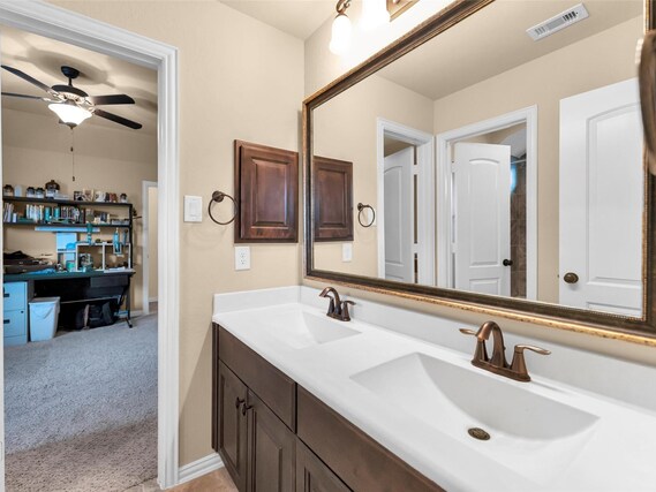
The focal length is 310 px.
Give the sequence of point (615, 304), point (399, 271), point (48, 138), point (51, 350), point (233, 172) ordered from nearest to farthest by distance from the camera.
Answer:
point (615, 304) → point (399, 271) → point (233, 172) → point (51, 350) → point (48, 138)

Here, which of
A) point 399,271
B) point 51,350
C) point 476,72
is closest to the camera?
point 476,72

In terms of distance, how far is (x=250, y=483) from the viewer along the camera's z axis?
1188 mm

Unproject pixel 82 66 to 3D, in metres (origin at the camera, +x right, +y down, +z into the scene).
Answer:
(-2.20, -1.61, 2.64)

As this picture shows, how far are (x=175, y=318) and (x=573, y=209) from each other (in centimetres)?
157

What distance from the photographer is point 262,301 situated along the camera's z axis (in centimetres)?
172

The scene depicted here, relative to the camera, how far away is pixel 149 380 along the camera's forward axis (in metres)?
2.50

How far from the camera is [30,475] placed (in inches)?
58.6

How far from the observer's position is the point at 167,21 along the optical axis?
4.67ft

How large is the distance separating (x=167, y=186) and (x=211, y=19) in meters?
0.92

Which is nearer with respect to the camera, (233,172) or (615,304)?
(615,304)

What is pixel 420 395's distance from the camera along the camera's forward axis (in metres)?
0.97

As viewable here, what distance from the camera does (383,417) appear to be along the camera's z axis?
2.16 ft

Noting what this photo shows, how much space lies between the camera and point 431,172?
47.5 inches

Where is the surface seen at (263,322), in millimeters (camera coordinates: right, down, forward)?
(-314, 367, 1468)

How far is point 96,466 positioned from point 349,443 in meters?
1.70

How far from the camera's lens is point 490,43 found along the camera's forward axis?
40.6 inches

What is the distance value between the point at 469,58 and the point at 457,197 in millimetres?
482

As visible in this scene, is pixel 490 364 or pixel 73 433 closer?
pixel 490 364

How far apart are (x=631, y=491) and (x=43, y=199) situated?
5353 mm

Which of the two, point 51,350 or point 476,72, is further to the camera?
point 51,350

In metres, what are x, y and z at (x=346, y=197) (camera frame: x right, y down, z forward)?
(0.09, -0.25, 1.61)

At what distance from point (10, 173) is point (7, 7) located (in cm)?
384
